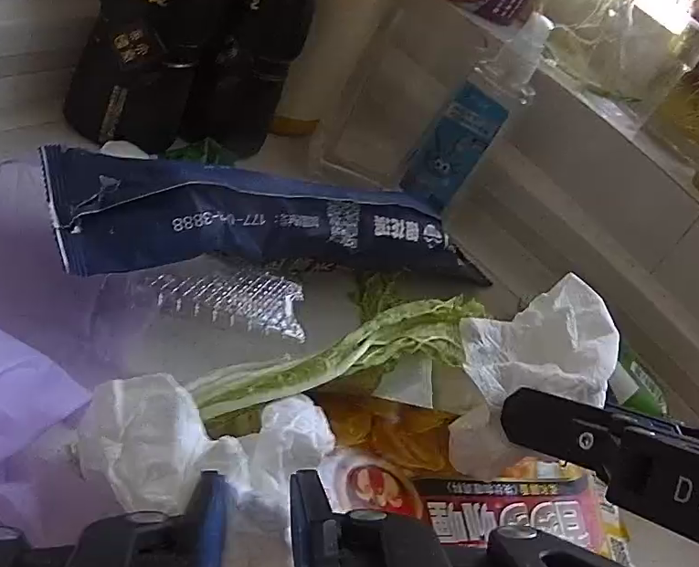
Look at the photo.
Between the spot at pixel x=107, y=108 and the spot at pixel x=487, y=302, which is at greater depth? Probably the spot at pixel x=487, y=302.
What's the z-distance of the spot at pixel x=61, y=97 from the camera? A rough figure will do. Roughly 33 cm.
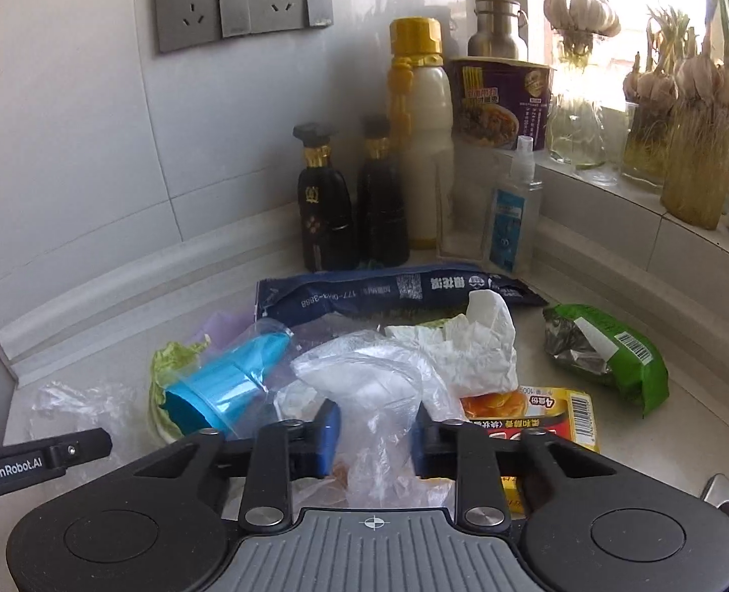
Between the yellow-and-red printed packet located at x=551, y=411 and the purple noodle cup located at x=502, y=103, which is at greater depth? Probably the purple noodle cup.
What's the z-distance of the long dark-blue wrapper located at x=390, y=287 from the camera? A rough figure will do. Roughly 29 cm.
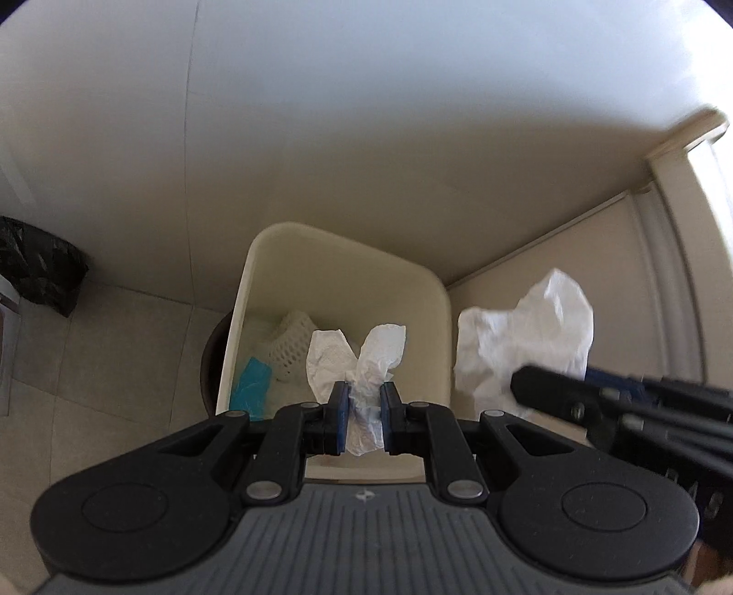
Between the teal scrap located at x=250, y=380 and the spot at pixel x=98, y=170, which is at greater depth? Probably the teal scrap located at x=250, y=380.
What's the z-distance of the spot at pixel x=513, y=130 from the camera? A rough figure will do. Roughly 19 cm.
